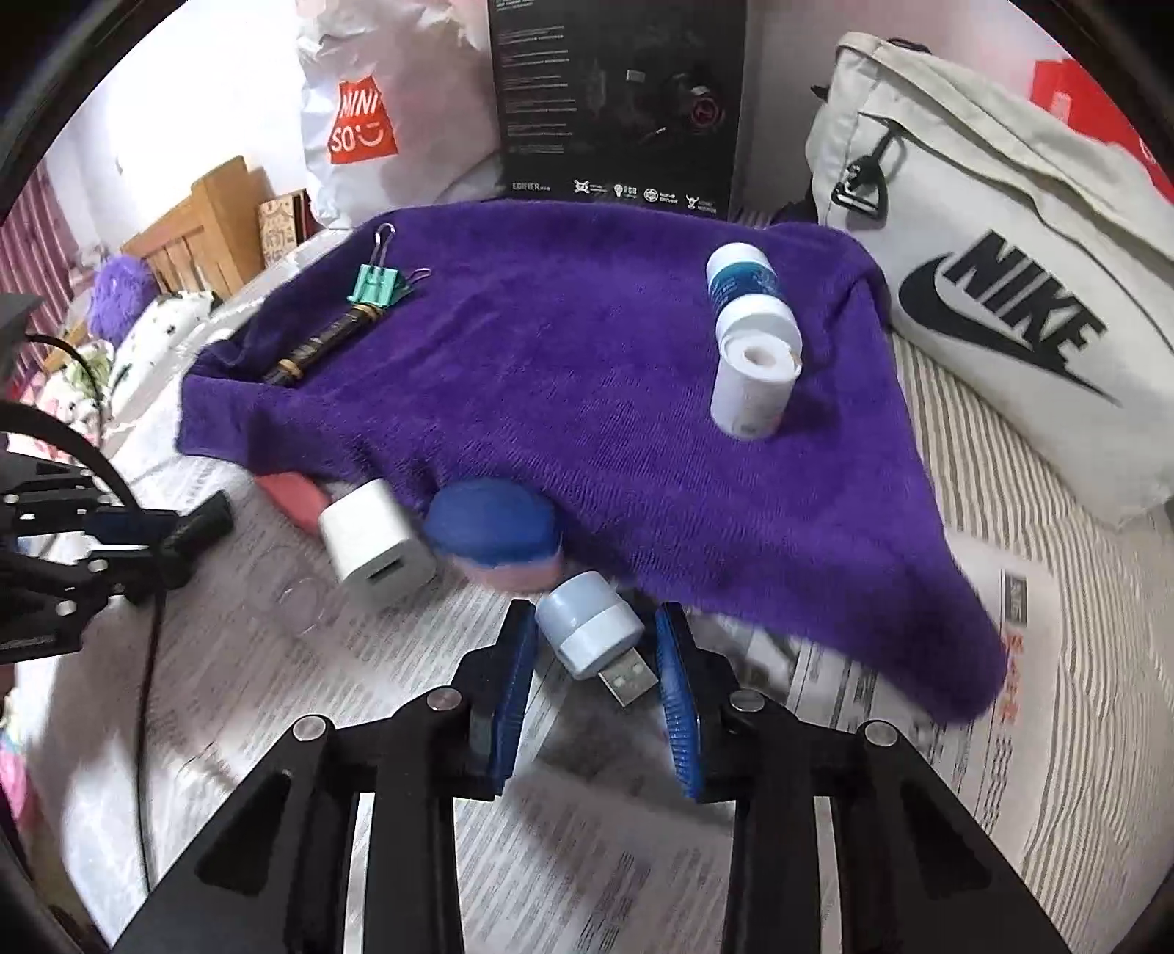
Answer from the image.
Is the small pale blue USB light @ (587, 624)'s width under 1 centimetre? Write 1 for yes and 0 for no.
0
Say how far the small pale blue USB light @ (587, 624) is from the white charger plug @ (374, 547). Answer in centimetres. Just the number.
6.4
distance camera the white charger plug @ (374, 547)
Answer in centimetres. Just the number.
11.8
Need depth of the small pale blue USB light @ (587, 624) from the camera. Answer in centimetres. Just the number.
10.9
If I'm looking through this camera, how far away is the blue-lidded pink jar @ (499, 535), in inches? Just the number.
4.4
